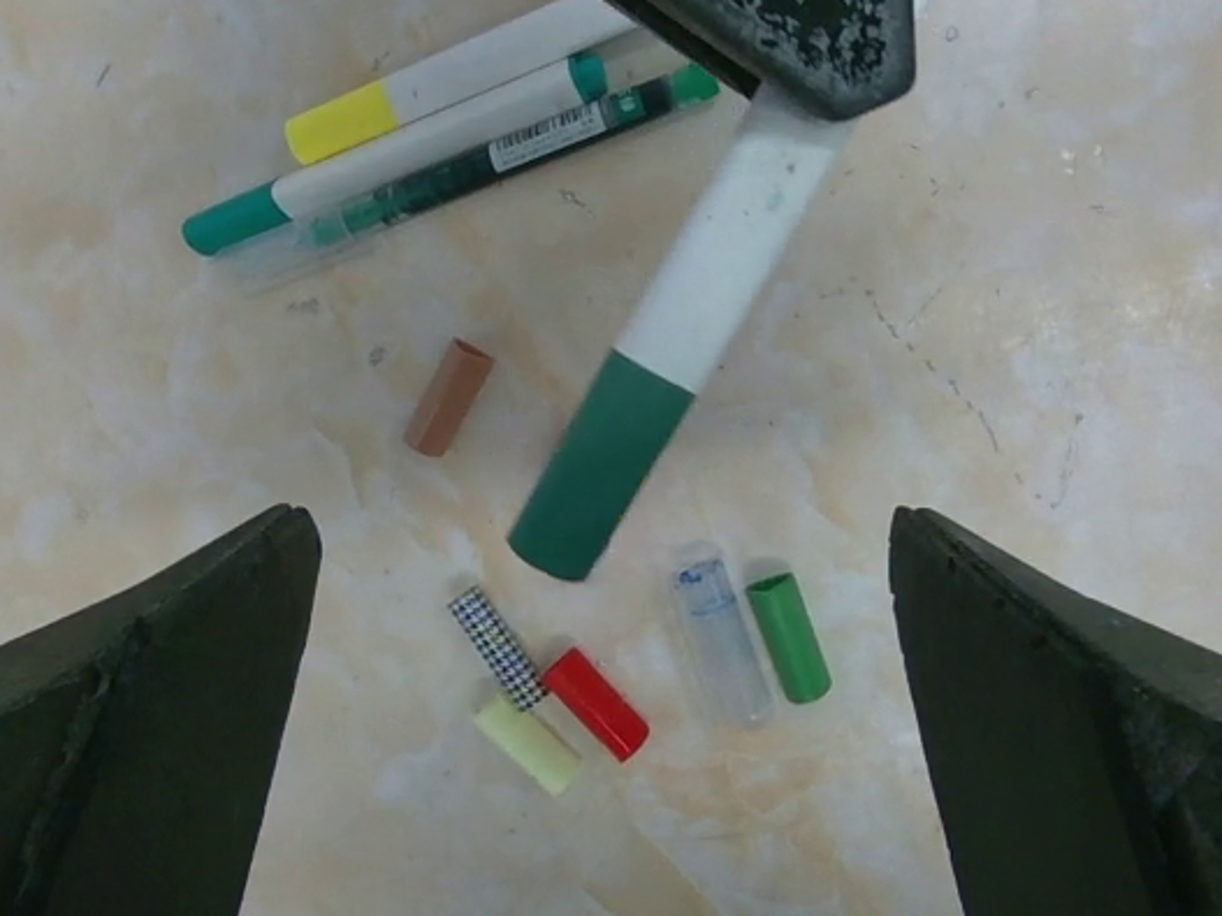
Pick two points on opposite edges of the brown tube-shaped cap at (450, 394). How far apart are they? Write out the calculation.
True size ≈ 3.1 cm
Endpoints: (420, 453), (475, 348)
Apparent size = √((475 − 420)² + (453 − 348)²) = 119 px
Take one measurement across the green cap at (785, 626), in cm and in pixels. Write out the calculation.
True size ≈ 3.3 cm
Endpoints: (768, 577), (812, 702)
Apparent size = √((812 − 768)² + (702 − 577)²) = 133 px
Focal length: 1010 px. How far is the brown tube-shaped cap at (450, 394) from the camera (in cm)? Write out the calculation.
Distance = focal length × true size ÷ apparent size = 1010 × 3.1 ÷ 119 = 26.3 cm
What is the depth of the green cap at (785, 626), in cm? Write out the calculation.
Distance = focal length × true size ÷ apparent size = 1010 × 3.3 ÷ 133 = 25.1 cm
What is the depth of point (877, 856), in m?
0.26
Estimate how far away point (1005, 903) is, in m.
0.11
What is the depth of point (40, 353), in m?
0.30
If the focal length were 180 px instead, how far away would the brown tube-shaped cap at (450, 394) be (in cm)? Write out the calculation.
Distance = focal length × true size ÷ apparent size = 180 × 3.1 ÷ 119 = 4.7 cm
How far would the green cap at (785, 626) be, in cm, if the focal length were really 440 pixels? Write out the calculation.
Distance = focal length × true size ÷ apparent size = 440 × 3.3 ÷ 133 = 10.9 cm
